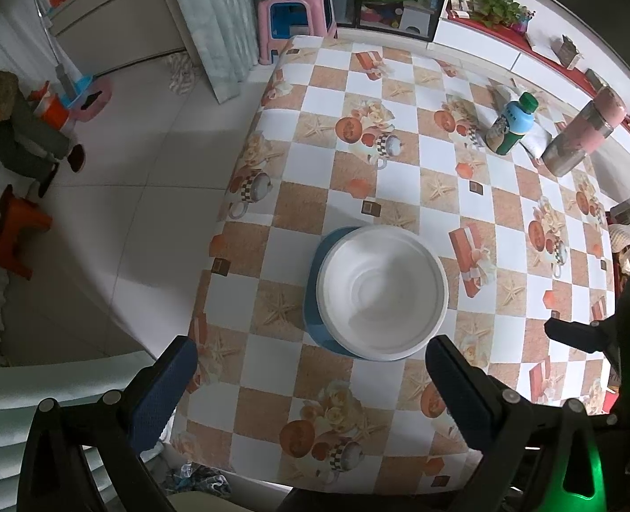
| pixel (258,96) depth (from camera) | 109.9 cm |
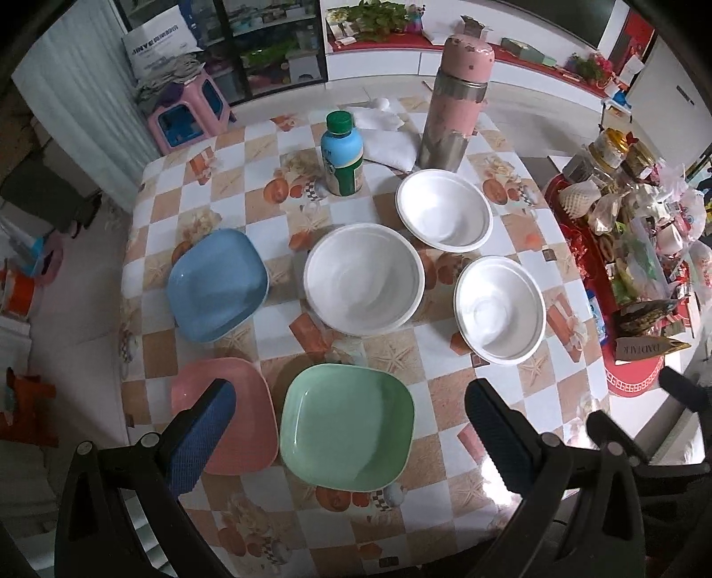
| pixel (425,221) depth (from camera) | 35.9 cm |
